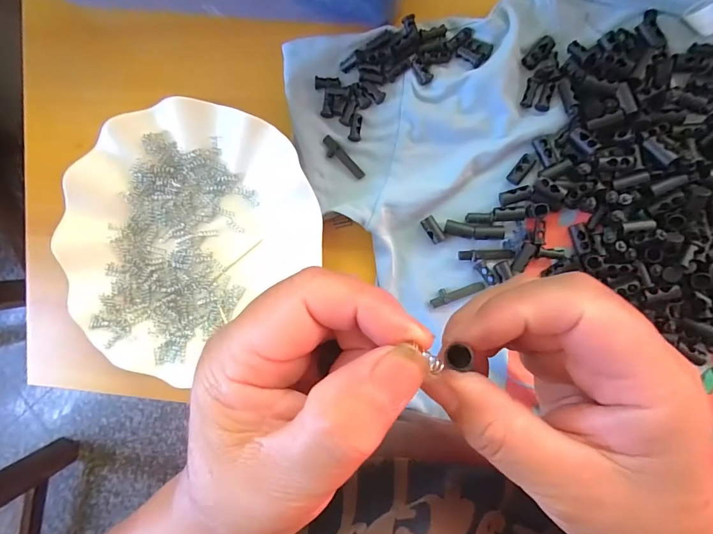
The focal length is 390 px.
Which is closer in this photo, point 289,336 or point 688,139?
point 289,336

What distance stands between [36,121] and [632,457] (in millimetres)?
418

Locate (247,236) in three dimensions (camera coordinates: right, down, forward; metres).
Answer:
(-0.076, -0.022, 0.273)

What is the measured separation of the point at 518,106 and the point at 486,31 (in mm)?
48

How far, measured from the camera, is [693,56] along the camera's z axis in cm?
22.4

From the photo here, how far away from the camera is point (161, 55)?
0.381 metres

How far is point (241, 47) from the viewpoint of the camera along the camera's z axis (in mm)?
423

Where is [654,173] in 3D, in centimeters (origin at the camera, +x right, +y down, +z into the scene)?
(16.8, -5.3, 22.2)

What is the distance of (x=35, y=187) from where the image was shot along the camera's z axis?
308 mm

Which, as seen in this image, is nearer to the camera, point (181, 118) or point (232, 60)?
point (181, 118)

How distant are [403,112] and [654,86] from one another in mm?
140

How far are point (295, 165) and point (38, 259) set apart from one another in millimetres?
233

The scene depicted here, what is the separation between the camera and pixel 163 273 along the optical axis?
10.93 inches

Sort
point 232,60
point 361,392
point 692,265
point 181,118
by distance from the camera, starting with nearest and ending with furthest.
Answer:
point 361,392, point 692,265, point 181,118, point 232,60

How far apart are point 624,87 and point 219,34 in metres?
0.373

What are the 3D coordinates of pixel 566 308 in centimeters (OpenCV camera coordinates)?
(6.1, 1.2, 11.4)

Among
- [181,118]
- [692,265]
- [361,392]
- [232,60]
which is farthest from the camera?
[232,60]

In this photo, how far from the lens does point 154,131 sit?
10.36 inches

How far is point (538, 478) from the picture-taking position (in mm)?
122

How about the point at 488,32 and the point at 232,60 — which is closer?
the point at 488,32

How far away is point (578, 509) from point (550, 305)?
6.5 cm

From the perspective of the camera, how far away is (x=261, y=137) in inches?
9.80

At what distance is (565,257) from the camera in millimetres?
240
